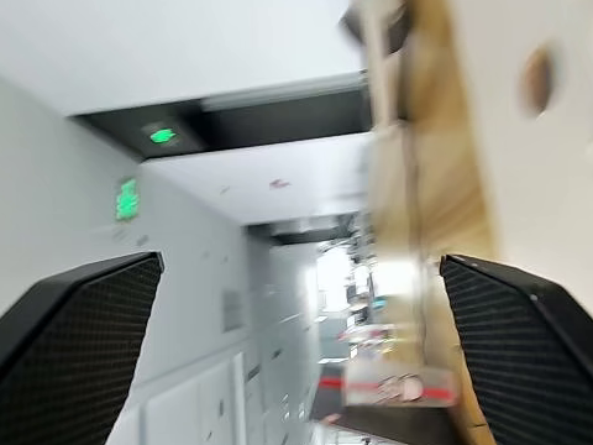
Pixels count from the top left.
The camera is separated from point (412, 4) by 58 cm.
The camera is separated from point (533, 218) by 29 cm.
The camera is separated from point (454, 103) by 45 cm.
The camera is separated from point (378, 119) by 67 cm.
